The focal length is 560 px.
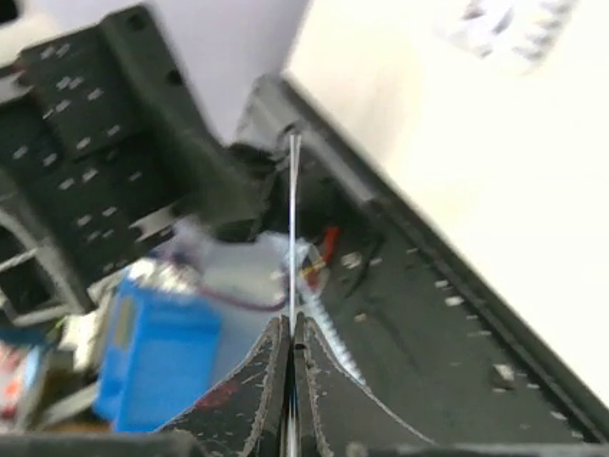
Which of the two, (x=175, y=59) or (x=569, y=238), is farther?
(x=569, y=238)

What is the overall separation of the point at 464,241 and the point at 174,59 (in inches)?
9.30

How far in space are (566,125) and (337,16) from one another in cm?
34.7

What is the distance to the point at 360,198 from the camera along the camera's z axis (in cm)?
50.1

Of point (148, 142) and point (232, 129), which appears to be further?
point (232, 129)

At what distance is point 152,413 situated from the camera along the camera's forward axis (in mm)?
702

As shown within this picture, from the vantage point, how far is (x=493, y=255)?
14.29 inches

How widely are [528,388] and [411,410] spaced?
0.323ft

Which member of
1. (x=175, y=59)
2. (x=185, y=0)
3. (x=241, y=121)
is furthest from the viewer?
(x=241, y=121)

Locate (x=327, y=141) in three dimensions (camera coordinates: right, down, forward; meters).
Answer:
(0.023, -0.089, 0.578)

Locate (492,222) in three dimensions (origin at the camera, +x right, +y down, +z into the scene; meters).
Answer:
(0.124, -0.004, 0.369)

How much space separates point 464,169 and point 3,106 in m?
0.292

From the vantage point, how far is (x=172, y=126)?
226mm

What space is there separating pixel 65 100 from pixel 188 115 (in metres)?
0.060

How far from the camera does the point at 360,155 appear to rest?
1.723ft

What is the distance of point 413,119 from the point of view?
1.521 feet

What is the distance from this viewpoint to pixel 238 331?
685 millimetres

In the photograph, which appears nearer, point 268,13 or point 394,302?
point 394,302

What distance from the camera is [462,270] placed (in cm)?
38.8

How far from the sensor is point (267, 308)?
0.621 meters

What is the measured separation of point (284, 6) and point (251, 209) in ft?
2.035

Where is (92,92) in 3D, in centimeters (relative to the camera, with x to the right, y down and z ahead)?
(-9.2, -5.9, 24.7)

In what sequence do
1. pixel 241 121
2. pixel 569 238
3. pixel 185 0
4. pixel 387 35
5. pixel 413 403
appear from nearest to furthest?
pixel 569 238, pixel 413 403, pixel 387 35, pixel 185 0, pixel 241 121
